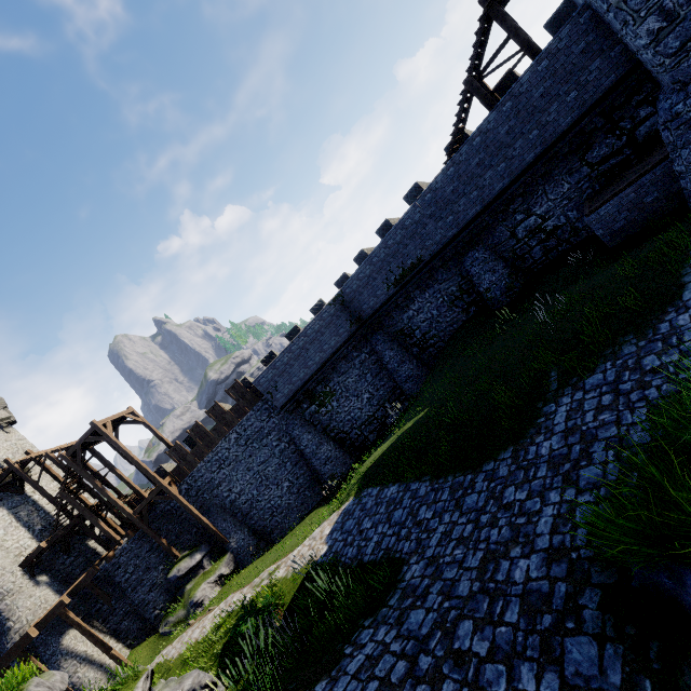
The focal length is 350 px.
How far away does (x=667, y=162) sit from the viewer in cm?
1085

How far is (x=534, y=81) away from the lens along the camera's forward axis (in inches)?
499

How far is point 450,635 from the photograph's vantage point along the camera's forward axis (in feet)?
17.4

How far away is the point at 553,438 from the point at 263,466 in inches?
815

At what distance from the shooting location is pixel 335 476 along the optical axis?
2261 centimetres

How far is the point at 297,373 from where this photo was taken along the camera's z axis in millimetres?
23375

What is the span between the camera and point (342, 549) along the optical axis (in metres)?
11.0

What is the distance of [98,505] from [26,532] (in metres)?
4.36

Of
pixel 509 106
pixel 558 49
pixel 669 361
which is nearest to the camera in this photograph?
pixel 669 361

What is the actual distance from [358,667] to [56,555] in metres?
29.4

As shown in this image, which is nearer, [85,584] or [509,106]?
[509,106]

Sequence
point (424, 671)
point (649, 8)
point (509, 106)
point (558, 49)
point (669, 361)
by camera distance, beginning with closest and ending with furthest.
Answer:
point (424, 671) < point (669, 361) < point (649, 8) < point (558, 49) < point (509, 106)

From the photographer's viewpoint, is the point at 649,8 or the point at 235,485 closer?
the point at 649,8

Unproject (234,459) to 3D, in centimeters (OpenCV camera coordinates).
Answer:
(-773, 796, 2414)

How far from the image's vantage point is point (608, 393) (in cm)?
720

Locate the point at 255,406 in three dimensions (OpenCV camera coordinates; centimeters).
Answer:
(-625, 423, 2394)

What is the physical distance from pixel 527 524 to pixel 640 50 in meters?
12.9

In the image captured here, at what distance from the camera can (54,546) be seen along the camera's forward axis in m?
24.8

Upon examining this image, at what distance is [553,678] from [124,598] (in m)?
28.8

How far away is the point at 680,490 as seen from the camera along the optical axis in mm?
3854

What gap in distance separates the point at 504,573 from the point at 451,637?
4.14 feet

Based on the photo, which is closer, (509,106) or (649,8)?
(649,8)

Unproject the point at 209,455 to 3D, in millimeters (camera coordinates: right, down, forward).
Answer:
(-9443, 7637, 24078)
